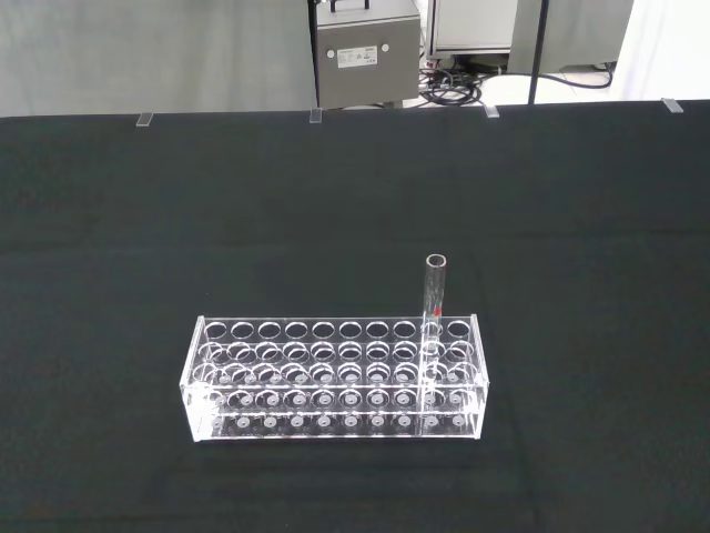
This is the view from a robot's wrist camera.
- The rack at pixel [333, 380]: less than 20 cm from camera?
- No.
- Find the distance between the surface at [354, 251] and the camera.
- 79 cm.
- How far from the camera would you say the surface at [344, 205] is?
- 86 cm.
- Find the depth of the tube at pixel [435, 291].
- 55 cm.
